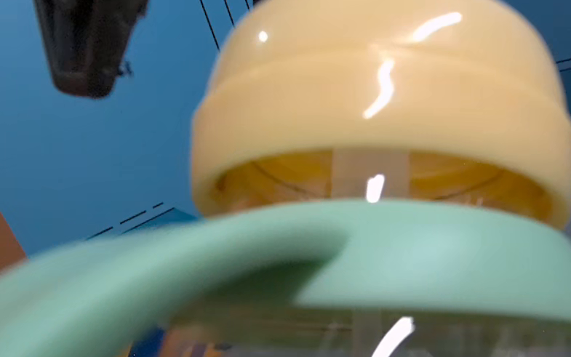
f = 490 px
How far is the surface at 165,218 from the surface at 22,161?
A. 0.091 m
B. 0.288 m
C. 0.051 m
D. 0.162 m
D
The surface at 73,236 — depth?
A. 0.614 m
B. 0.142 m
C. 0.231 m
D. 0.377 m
A
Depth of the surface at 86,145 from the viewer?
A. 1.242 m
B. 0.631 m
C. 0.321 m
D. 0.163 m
B
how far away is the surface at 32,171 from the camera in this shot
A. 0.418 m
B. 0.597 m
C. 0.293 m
B
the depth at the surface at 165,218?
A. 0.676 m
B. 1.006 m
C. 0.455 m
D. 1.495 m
A
